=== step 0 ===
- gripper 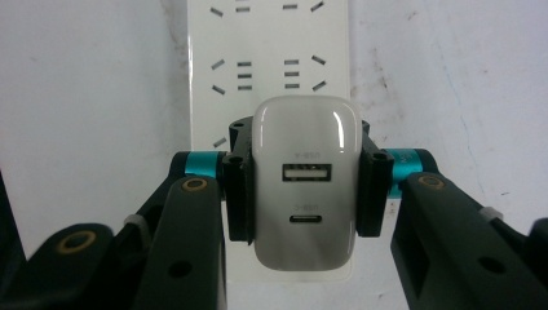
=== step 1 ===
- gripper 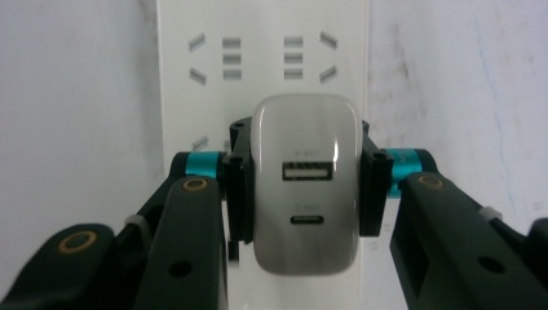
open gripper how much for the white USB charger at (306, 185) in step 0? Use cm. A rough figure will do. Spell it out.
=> Three centimetres.
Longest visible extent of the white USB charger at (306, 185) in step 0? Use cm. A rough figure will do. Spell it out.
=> Six centimetres.
